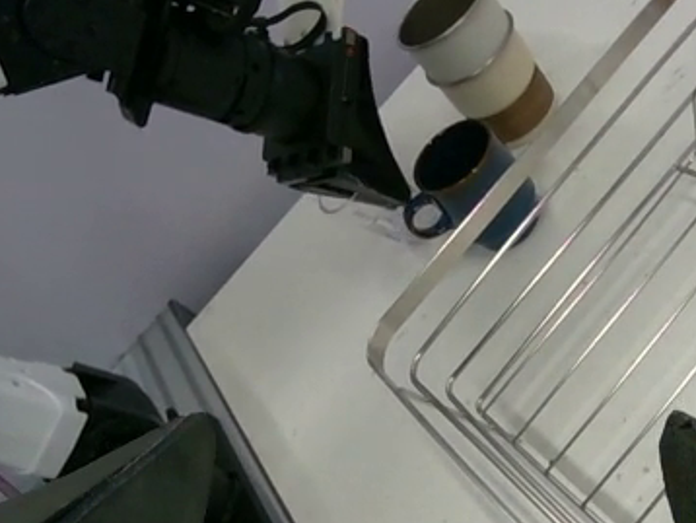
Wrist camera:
- the point at [652, 84] depth (metres): 0.54
- proximity winner the point at [687, 450] vs the point at [560, 277]: point at [687, 450]
- depth at the point at [18, 144] (metres): 0.71
- the point at [580, 477]/the point at [632, 170] closer to camera: point at [580, 477]
- d(the point at [18, 144], the point at [652, 84]) (metres): 0.54
- line length the point at [397, 53] to the point at [632, 170] (metres): 0.37
